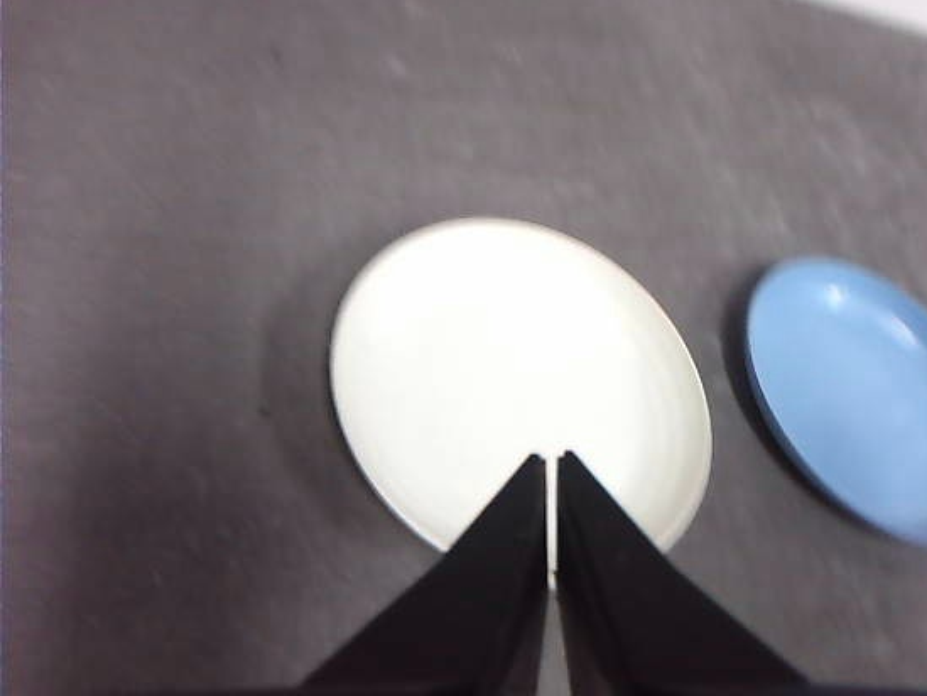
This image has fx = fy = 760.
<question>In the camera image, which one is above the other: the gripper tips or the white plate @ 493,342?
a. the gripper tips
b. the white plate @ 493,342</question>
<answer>b.</answer>
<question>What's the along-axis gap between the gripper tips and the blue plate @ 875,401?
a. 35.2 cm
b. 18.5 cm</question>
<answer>a.</answer>
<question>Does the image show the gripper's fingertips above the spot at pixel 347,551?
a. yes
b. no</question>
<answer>a.</answer>
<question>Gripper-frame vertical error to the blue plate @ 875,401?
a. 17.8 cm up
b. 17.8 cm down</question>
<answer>b.</answer>
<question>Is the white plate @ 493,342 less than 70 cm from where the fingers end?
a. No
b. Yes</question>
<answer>b.</answer>
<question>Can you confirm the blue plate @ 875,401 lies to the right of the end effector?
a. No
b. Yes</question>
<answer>b.</answer>
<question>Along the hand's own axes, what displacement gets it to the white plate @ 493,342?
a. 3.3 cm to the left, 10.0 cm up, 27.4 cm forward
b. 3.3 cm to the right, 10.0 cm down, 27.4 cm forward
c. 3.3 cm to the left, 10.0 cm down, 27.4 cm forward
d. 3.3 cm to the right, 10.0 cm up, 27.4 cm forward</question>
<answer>c.</answer>
